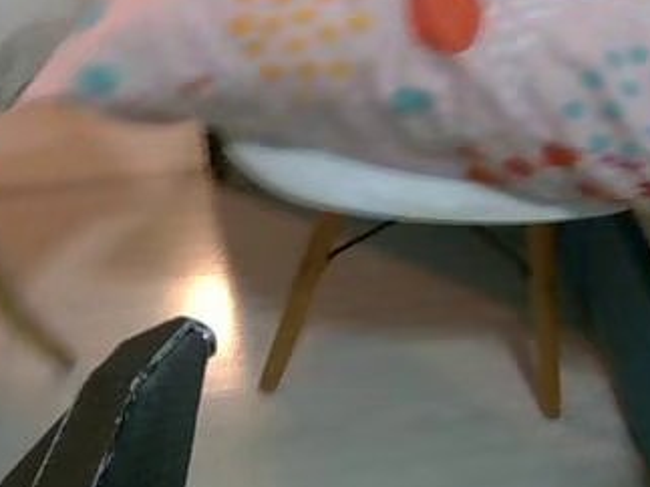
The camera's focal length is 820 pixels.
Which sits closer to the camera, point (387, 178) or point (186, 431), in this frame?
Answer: Point (186, 431), it seems.
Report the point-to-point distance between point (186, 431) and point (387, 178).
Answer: I'd say 57.8 cm.
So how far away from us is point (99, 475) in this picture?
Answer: I'd estimate 7.8 cm.
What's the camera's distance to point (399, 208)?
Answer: Depth: 69.2 cm.
